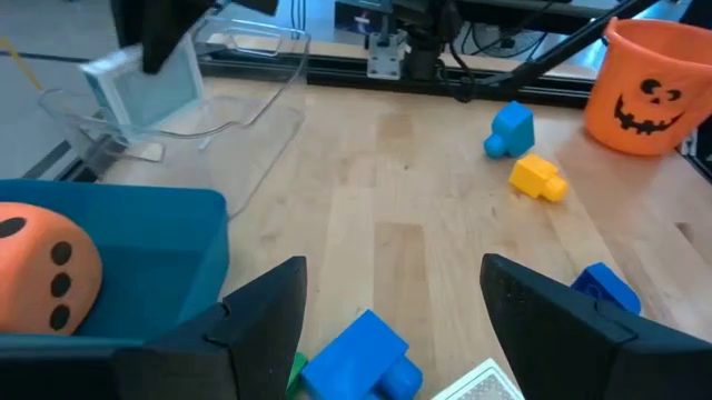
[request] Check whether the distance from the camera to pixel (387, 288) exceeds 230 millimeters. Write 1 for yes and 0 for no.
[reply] 1
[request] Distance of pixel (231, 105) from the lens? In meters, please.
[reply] The depth is 0.508 meters.
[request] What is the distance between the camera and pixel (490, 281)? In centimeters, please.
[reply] About 10.0 centimeters.
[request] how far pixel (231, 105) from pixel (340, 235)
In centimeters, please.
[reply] It comes to 28.4 centimeters.
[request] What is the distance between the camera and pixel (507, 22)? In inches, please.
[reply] Roughly 30.3 inches.
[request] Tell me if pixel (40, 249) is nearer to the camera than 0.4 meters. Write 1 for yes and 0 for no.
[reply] 1
